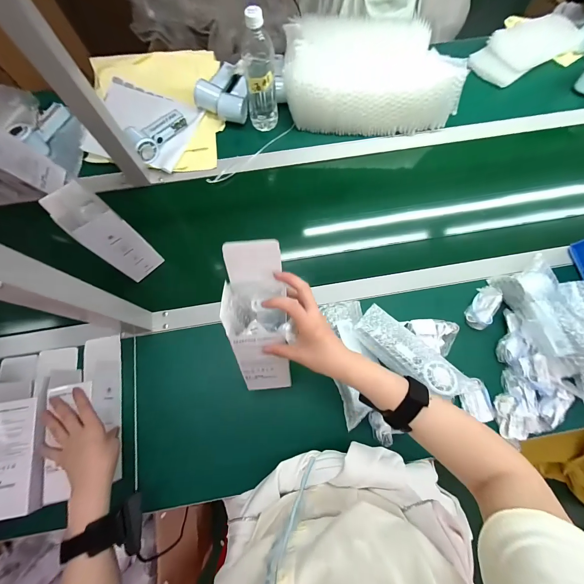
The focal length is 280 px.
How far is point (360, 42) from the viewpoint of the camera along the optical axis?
2.044 feet

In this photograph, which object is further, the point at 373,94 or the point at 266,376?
the point at 373,94

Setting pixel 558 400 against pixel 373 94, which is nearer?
pixel 558 400

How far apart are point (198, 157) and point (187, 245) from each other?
27.2cm

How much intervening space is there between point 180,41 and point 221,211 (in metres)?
1.044

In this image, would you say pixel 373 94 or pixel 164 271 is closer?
pixel 373 94

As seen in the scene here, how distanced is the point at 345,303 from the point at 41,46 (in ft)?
1.904

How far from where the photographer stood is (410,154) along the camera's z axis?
781 mm

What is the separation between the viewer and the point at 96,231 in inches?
17.18

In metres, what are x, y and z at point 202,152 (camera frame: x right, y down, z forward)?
(-0.211, -0.329, 0.656)

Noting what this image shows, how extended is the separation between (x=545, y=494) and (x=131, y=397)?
23.23 inches

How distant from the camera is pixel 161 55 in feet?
2.205

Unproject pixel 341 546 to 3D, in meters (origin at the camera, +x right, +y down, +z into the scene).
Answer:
(0.039, 0.203, 0.221)

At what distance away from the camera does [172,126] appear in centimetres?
64.1

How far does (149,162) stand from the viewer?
62.4cm

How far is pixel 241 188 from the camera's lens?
0.850 meters

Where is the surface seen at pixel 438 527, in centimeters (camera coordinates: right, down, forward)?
(17.8, 28.6, 33.7)

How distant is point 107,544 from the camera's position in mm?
347

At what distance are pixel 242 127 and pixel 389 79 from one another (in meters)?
0.347

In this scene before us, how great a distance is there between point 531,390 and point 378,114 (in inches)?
24.84

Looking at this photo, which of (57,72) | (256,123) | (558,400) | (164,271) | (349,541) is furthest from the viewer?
(164,271)

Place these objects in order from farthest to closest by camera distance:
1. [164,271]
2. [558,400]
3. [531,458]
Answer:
[531,458], [164,271], [558,400]

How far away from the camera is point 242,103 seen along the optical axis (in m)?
0.637
